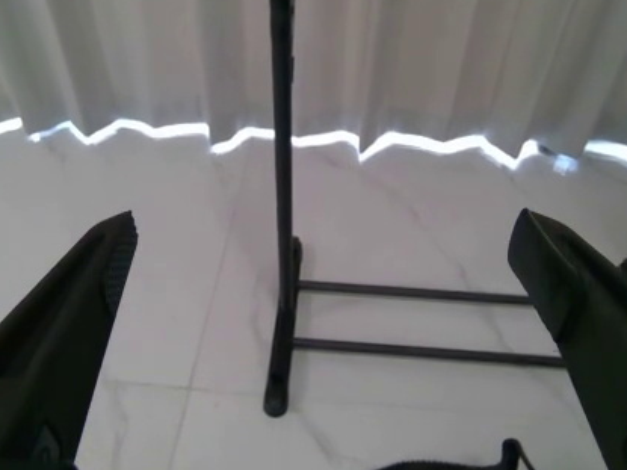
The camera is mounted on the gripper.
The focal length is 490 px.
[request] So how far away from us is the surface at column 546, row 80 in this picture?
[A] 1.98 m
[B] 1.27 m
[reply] B
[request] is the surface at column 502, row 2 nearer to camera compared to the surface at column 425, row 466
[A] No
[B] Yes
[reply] A
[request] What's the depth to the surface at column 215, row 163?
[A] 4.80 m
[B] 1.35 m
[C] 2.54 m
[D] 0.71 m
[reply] B
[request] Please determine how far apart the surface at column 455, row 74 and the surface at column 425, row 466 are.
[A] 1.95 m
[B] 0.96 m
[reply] B
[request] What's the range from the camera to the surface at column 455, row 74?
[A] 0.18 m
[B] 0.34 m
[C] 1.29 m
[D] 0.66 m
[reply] C
